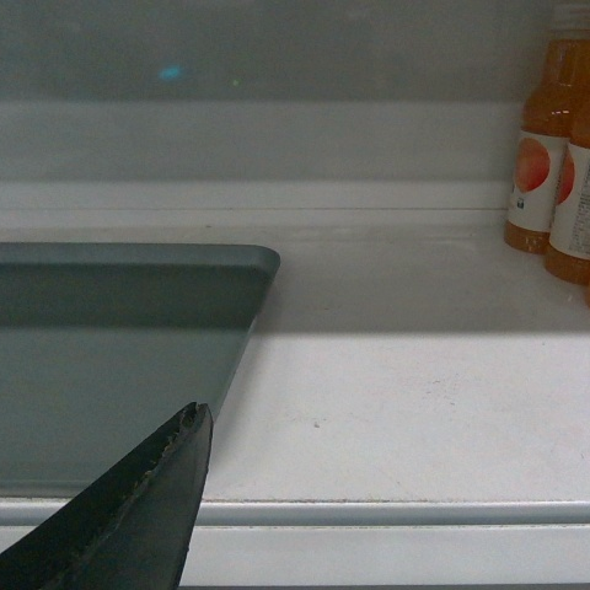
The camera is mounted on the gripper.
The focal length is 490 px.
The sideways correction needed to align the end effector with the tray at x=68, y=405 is 175 millimetres to the left.
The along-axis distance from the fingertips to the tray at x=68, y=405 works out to 128 millimetres.
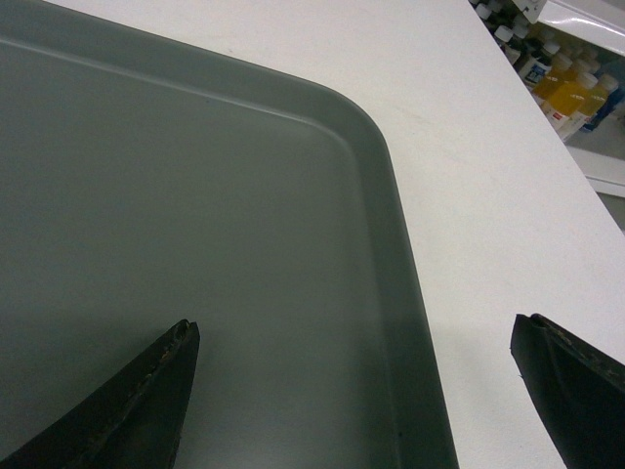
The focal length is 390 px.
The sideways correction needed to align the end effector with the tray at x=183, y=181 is 62 millimetres to the left.
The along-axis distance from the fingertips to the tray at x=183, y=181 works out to 62 millimetres.
